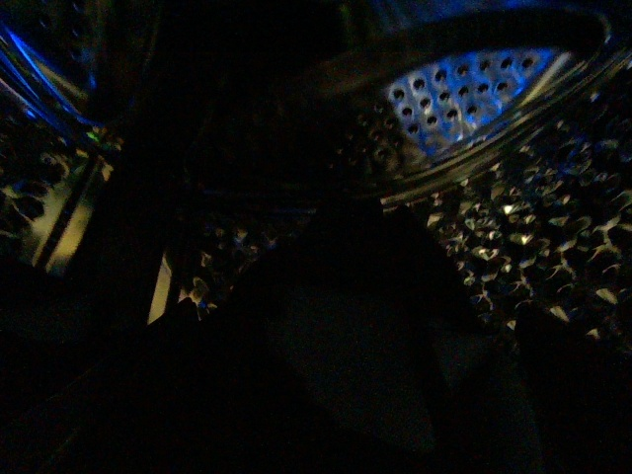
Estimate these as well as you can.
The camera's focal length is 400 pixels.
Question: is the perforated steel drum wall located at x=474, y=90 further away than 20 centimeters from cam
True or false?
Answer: True

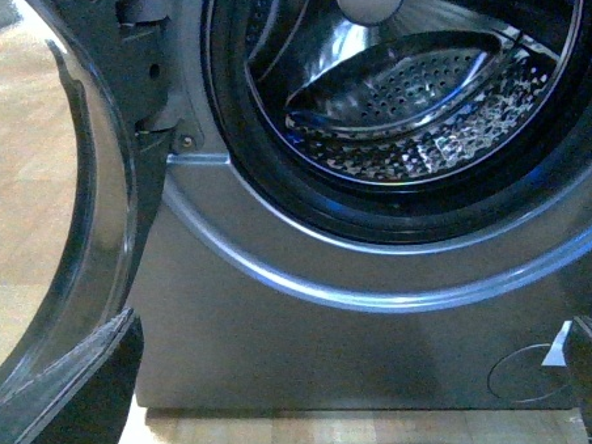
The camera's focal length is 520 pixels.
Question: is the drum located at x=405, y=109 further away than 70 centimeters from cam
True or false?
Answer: True

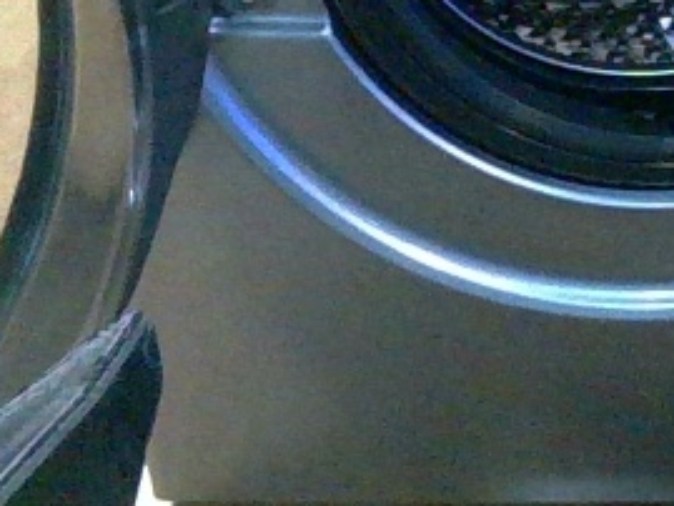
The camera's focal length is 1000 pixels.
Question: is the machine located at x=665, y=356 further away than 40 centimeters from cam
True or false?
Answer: True

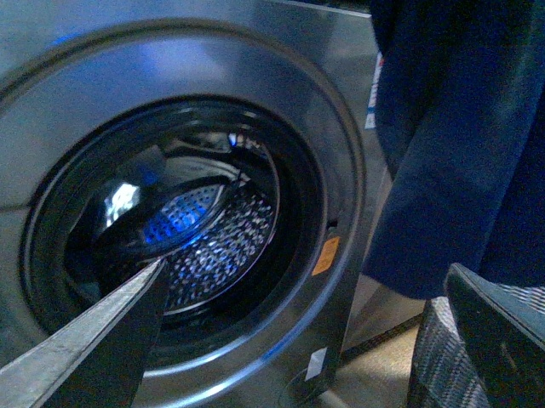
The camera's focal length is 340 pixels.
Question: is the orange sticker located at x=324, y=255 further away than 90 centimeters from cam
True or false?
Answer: False

